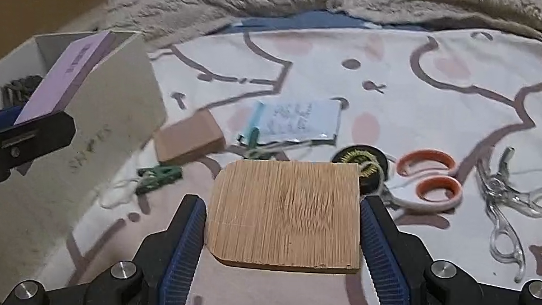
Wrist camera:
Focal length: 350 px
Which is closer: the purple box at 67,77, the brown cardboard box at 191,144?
purple box
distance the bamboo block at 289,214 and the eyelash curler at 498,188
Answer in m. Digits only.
0.19
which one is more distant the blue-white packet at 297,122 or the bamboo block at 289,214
blue-white packet
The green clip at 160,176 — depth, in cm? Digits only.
32
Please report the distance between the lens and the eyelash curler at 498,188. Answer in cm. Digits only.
22
